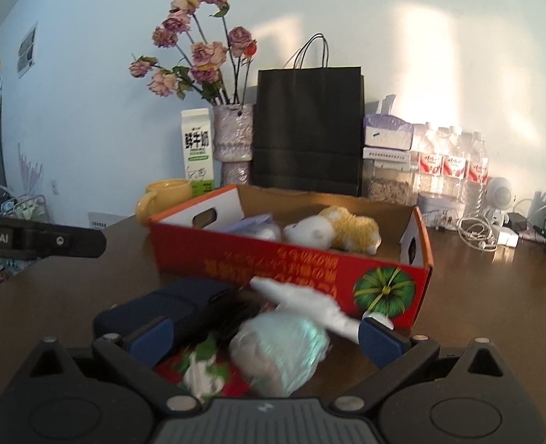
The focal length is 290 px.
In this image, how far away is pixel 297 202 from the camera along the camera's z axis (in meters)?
0.50

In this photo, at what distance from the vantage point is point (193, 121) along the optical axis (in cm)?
66.3

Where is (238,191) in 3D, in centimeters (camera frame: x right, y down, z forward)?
(-6.5, -5.8, 53.9)

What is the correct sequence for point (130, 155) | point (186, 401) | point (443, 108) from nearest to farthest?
point (186, 401) < point (443, 108) < point (130, 155)

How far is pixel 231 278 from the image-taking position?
0.32 metres

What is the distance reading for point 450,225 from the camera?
1.740 ft

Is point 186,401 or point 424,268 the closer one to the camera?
point 186,401

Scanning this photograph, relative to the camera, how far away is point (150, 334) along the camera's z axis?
99 mm

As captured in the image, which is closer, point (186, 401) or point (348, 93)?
point (186, 401)

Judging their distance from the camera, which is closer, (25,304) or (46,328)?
(46,328)

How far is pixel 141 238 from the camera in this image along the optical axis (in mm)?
474

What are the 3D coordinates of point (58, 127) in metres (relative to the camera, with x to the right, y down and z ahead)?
(-1.142, -0.546, 1.160)

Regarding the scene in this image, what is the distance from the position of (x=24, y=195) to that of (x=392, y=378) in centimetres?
231.8

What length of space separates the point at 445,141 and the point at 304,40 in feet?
1.45

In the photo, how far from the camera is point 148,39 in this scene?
824 millimetres

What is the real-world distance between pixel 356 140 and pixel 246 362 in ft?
1.73

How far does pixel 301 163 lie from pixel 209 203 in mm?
275

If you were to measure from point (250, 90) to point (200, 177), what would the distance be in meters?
0.29

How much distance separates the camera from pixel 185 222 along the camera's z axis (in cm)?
40.3

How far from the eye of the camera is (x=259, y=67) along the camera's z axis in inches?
28.44

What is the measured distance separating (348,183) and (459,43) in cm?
49.6

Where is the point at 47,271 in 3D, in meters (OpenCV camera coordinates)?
(-0.368, 0.069, 0.354)

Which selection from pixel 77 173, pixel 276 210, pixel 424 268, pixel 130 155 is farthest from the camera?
pixel 77 173
